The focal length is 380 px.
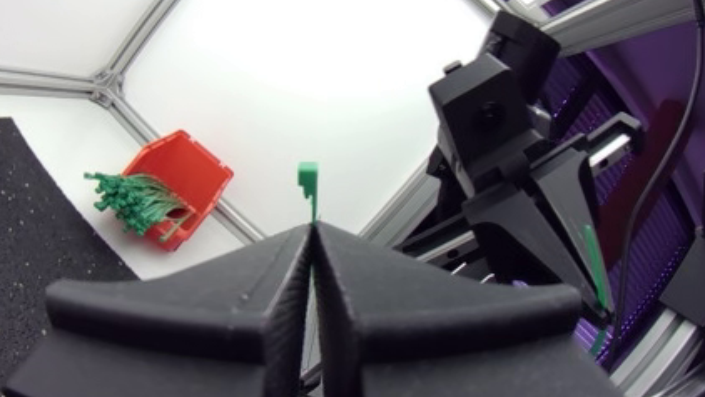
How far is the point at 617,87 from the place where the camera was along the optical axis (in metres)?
2.234

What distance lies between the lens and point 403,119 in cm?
80.1

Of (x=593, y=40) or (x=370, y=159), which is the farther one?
(x=370, y=159)

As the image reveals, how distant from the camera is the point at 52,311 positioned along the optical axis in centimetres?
3.6

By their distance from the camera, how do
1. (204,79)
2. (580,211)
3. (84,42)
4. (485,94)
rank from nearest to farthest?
(580,211)
(485,94)
(84,42)
(204,79)

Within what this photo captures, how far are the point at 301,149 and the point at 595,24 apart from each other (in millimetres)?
642

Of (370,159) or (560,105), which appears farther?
(560,105)

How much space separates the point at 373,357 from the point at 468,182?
179mm

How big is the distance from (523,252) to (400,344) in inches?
5.45

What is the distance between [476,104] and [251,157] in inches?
27.62

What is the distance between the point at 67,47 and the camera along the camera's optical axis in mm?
568

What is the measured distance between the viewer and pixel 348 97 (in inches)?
31.13

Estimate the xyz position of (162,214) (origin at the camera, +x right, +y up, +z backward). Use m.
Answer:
(-0.270, -0.031, -0.498)

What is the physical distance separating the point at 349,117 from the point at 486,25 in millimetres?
380

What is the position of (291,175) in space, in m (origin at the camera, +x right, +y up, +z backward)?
(-0.134, 0.049, -0.827)

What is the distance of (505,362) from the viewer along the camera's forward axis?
0.041m

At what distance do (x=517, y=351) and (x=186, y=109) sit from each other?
2.892ft

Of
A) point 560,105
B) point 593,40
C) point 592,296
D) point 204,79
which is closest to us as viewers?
point 592,296

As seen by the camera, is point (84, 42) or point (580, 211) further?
point (84, 42)

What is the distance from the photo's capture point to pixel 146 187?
0.520 m

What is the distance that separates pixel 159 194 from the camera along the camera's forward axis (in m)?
0.554

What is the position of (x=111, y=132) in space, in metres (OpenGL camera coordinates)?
(-0.527, 0.127, -0.700)

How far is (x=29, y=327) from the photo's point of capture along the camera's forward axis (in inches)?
10.03
